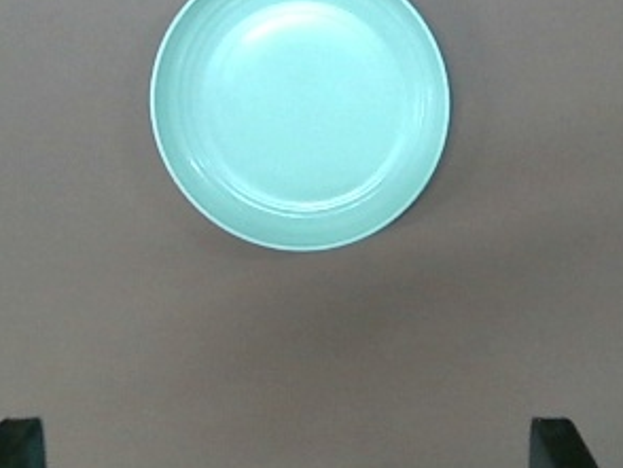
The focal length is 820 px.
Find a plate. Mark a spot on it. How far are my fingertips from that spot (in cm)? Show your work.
Where the fingertips would meet: at (289, 436), depth ~ 16.4 cm
Plate: at (299, 79), depth ~ 55.7 cm
Ahead = object depth - fingertip depth = 55.7 - 16.4 = 39.3 cm
Right of the fingertips ~ -1.8 cm
Down from the fingertips ~ -9.4 cm
Total distance = sqrt(ahead**2 + right**2 + down**2) = sqrt(39.3**2 + (-1.8)**2 + (-9.4)**2) = 40.4 cm
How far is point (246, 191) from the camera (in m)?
0.56
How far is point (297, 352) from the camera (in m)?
0.59
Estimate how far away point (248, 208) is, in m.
0.56
